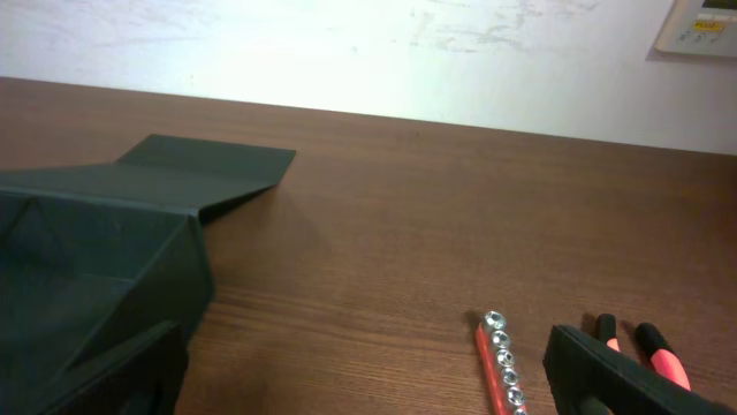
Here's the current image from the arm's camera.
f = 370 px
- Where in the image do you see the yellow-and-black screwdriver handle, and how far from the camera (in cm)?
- Can't see any yellow-and-black screwdriver handle
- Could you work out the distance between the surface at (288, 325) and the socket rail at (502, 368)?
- 15.4 cm
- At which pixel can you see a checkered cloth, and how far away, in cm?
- Not found
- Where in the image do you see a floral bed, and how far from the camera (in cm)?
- Can't see any floral bed
